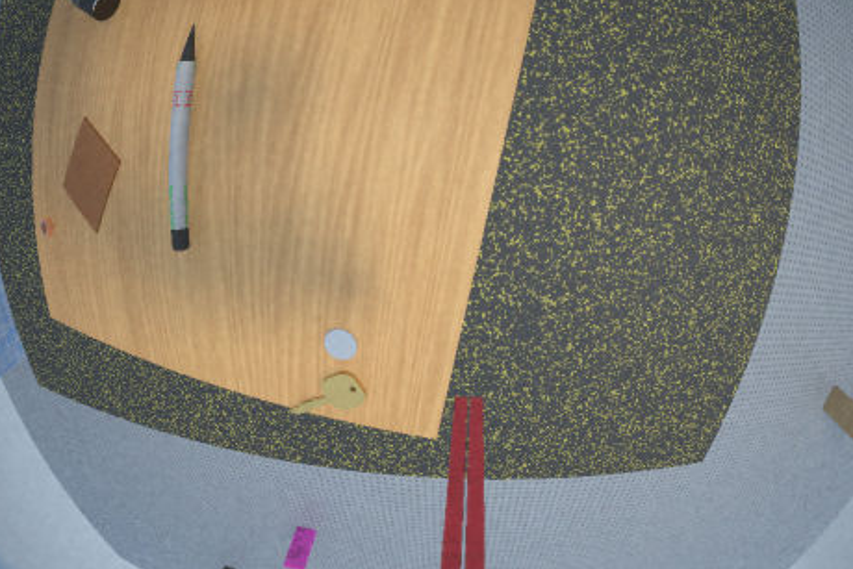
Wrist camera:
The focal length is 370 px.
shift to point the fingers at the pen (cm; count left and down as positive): [+14.3, -9.2]
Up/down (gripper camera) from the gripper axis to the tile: up
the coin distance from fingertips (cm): 10.7
